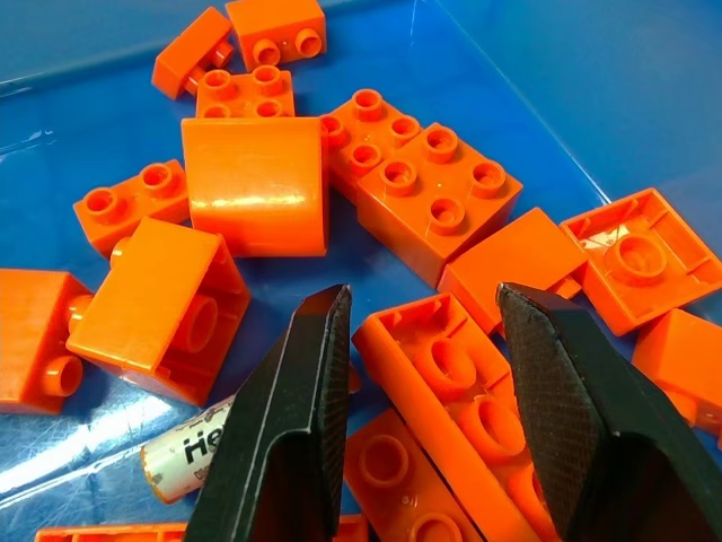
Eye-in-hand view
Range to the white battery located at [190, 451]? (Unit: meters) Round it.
Somewhere near 0.09 m.
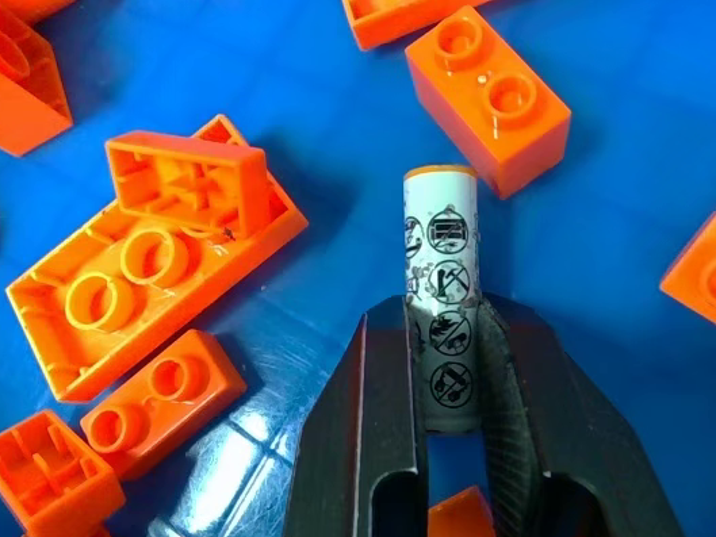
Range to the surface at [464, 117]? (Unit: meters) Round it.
Somewhere near 0.10 m.
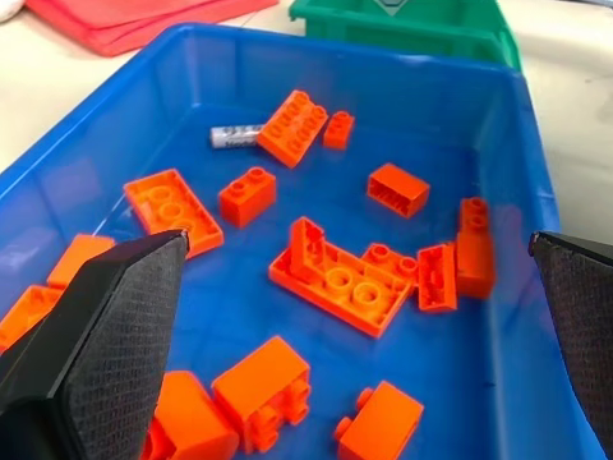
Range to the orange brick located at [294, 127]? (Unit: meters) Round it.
Somewhere near 0.32 m.
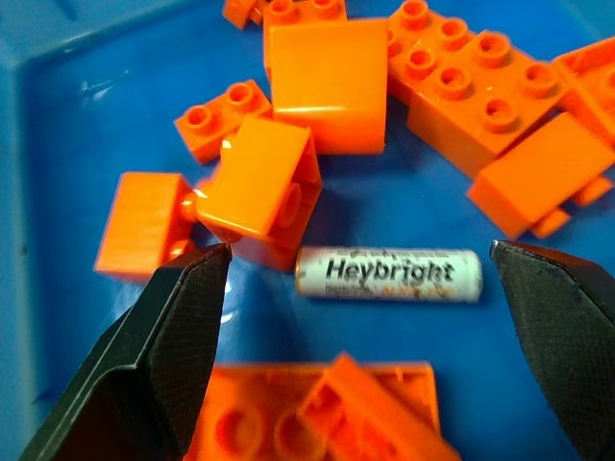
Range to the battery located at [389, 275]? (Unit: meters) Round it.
Somewhere near 0.10 m.
